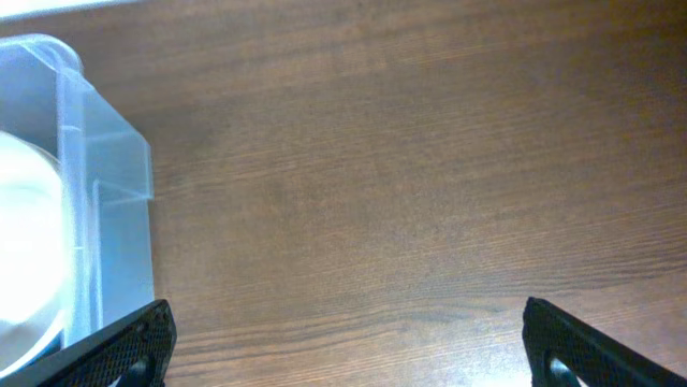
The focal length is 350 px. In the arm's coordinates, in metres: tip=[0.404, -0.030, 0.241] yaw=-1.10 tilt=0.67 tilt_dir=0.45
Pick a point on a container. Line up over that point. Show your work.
Container: pixel (39, 63)
Going straight down, the gripper lands at: (336, 289)
Offset right in the picture ~ -0.218 m
Offset up in the picture ~ 0.159 m
Picture right, in the arm's axes = (cos(yaw), sin(yaw)) = (cos(-1.10), sin(-1.10)) = (0.454, -0.891)
Picture up, in the arm's axes = (-sin(yaw), cos(yaw)) = (0.891, 0.454)
Move = offset right * picture right + offset up * picture up = -0.218 * (0.454, -0.891) + 0.159 * (0.891, 0.454) = (0.043, 0.266) m
Target = tip + move = (0.404, -0.030) + (0.043, 0.266) = (0.447, 0.236) m
Length of the move = sqrt(0.043**2 + 0.266**2) = 0.269 m
Lined up before the move (within 0.02 m)? 0.269 >= 0.02, so no
